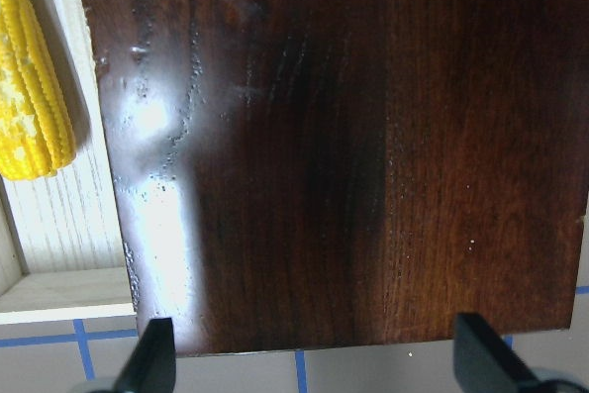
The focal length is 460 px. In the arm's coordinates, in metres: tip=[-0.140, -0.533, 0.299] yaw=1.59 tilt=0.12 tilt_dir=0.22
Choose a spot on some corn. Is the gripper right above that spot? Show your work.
Corn: pixel (11, 84)
Where the gripper would land: (294, 226)
Error right in the picture ≈ -0.173 m
Error up in the picture ≈ 0.078 m
Picture right, in the arm's axes = (cos(yaw), sin(yaw)) = (cos(1.59), sin(1.59)) = (-0.019, 1.000)
Picture up, in the arm's axes = (-sin(yaw), cos(yaw)) = (-1.000, -0.019)
Move = error right × picture right + error up × picture up = -0.173 × (-0.019, 1.000) + 0.078 × (-1.000, -0.019) = (-0.075, -0.174) m
Target = tip + move = (-0.140, -0.533) + (-0.075, -0.174) = (-0.215, -0.707) m
Length of the move = √((-0.075)² + (-0.174)²) = 0.189 m
Lined up (within 0.02 m)? 0.189 ≥ 0.02, so no
